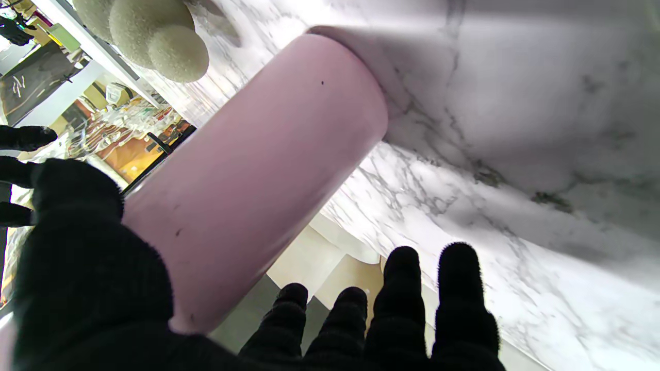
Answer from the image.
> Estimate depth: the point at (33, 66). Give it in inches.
Approximately 98.3 inches
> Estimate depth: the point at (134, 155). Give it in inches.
Approximately 70.3 inches
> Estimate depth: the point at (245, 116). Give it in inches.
Approximately 4.2 inches
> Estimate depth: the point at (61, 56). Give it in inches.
Approximately 97.4 inches
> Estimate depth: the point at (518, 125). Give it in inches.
Approximately 3.6 inches
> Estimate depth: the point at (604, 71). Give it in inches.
Approximately 2.5 inches
